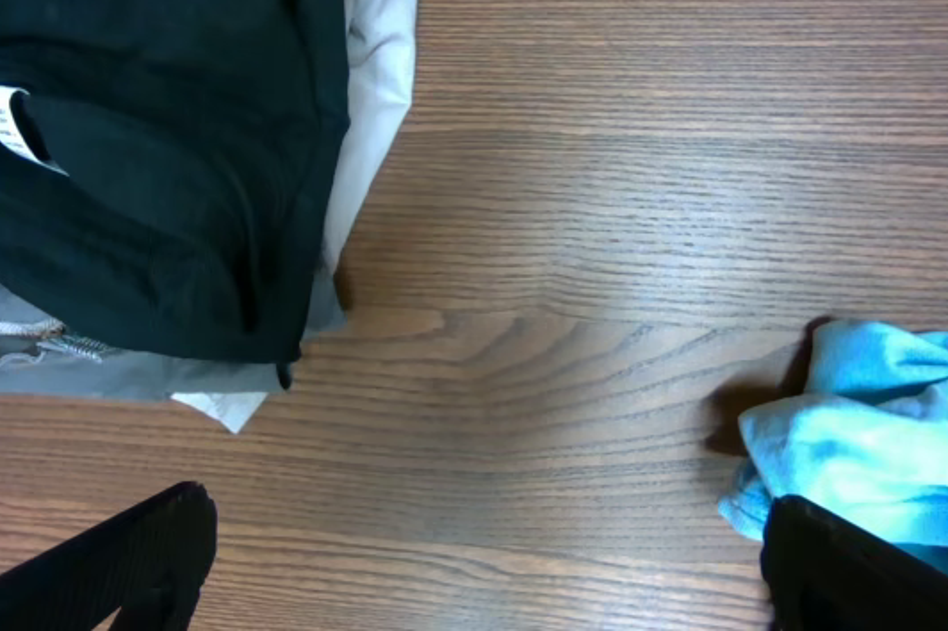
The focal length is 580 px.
Which image half, left or right, should the arm drop a lid in so it is on the other side from the part of the blue cloth at x=915, y=437?
(A) left (B) right
A
Which side of the black garment at x=182, y=81 do I nudge, left or right, so it ends up closer to the middle of the image?
(A) left (B) right
A
